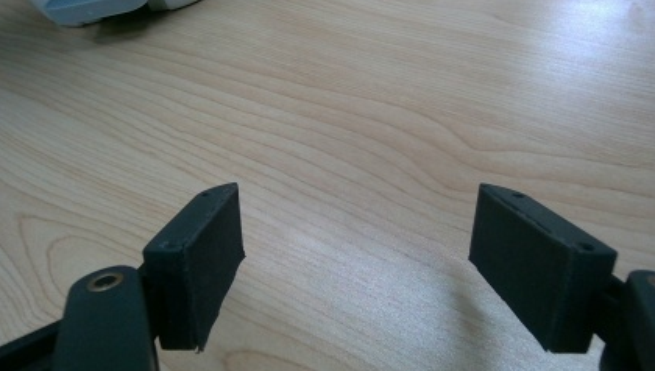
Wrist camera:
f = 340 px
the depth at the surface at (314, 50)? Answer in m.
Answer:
Approximately 0.209 m
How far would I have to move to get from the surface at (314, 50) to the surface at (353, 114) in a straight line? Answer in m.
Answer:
Approximately 0.064 m
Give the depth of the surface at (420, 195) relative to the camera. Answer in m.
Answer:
Approximately 0.140 m
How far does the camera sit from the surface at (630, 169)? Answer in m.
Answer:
Approximately 0.135 m
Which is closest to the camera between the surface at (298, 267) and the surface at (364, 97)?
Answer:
The surface at (298, 267)
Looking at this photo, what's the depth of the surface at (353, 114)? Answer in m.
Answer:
Approximately 0.172 m
